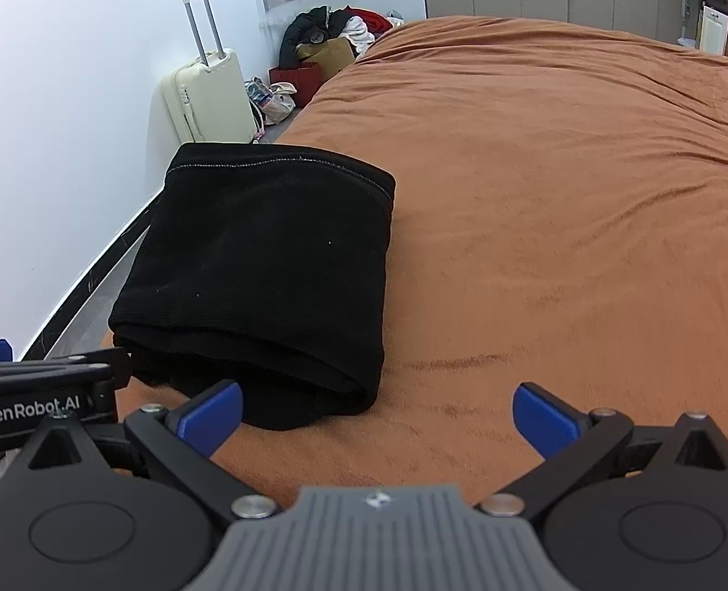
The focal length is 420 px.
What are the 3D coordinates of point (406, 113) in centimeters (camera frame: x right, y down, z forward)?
(8.0, -34.9, 76.3)

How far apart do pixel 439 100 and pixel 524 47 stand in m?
0.497

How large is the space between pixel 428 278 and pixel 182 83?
1.603m

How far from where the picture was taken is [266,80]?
7.275ft

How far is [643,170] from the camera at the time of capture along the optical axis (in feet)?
1.774

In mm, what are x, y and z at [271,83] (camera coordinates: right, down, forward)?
(-560, -1258, 2266)

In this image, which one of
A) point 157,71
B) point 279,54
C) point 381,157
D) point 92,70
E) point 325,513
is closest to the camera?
point 325,513

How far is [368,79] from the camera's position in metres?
0.934

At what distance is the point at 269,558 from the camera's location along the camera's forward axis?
0.048 metres

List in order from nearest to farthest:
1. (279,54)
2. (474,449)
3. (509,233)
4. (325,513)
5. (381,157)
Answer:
(325,513) < (474,449) < (509,233) < (381,157) < (279,54)

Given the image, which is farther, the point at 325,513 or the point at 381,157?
the point at 381,157

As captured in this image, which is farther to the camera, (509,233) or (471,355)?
(509,233)

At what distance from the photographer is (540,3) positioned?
281.0 centimetres

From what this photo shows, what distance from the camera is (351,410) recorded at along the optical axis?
1.089 ft

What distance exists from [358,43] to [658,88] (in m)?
1.977

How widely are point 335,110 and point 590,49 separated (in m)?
0.839

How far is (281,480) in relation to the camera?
310 mm

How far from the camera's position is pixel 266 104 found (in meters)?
2.090

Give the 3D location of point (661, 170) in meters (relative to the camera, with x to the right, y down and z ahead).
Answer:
(0.472, -0.201, 0.537)

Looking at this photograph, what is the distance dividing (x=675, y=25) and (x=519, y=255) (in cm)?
410.2

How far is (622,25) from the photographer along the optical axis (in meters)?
2.690

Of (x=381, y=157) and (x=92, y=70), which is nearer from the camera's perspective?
(x=381, y=157)

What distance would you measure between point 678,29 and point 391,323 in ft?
14.014
